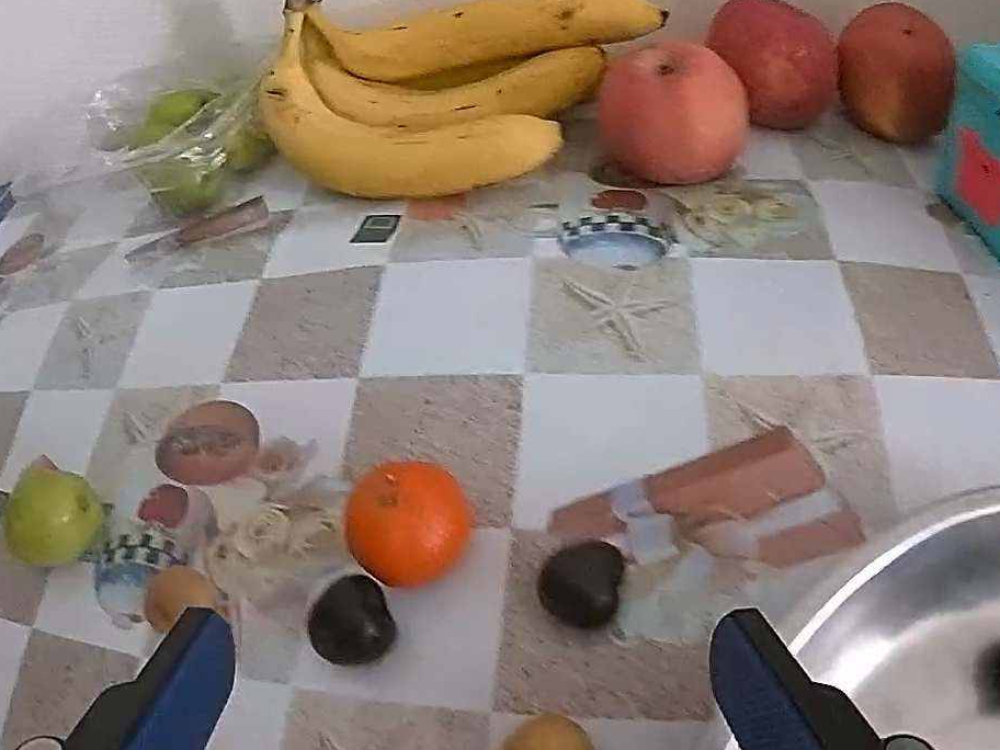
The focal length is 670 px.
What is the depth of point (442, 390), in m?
0.257
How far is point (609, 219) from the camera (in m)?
0.290
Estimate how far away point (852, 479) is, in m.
0.203
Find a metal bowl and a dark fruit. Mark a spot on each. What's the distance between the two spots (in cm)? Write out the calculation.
Metal bowl: at (918, 678), depth: about 16.3 cm
Dark fruit: at (582, 579), depth: about 19.0 cm
Offset in the image plane: about 11.0 cm
Depth offset = 19.0 - 16.3 = 2.7 cm
Straight-line distance = sqrt(offset in the image plane^2 + depth offset^2) = sqrt(11.0^2 + 2.7^2) = 11.3 cm
